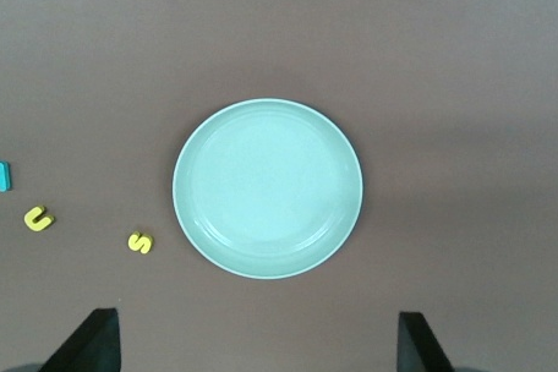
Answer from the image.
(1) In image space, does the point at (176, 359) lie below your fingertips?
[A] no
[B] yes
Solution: B
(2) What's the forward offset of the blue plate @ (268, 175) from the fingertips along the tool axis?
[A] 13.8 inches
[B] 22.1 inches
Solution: A
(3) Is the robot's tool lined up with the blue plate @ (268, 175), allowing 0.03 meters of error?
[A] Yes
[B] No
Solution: A
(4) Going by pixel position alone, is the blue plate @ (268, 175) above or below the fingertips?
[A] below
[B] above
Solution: B
